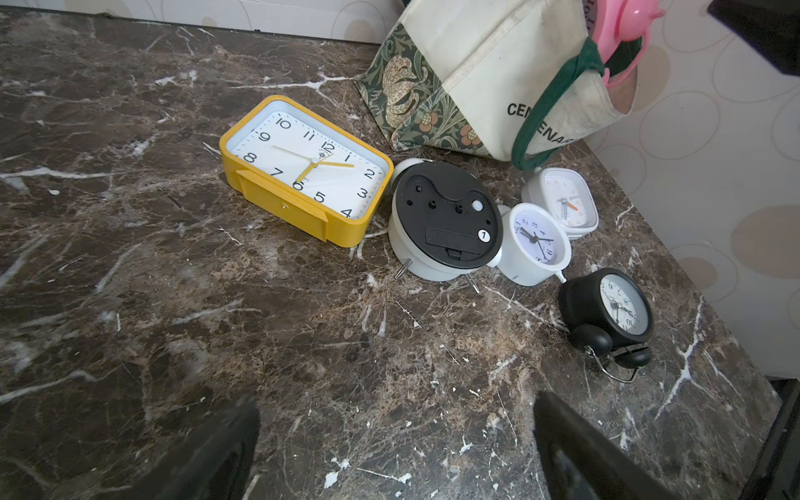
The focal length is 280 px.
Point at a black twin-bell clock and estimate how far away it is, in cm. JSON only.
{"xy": [611, 311], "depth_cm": 30.4}
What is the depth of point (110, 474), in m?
0.167
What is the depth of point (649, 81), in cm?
50.7
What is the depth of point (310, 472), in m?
0.197
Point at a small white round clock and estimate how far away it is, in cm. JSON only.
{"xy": [536, 242], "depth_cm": 33.4}
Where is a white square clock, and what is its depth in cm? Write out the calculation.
Location: (563, 201)
Edge pixels: (535, 173), (597, 226)
Span in pixels = √((597 - 535)² + (226 - 173)²) = 82 px
Real span ≈ 10.8 cm
Depth = focal length × real span / span in pixels = 280 × 10.8 / 82 = 36.9 cm
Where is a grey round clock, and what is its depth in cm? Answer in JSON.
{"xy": [446, 221], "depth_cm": 27.3}
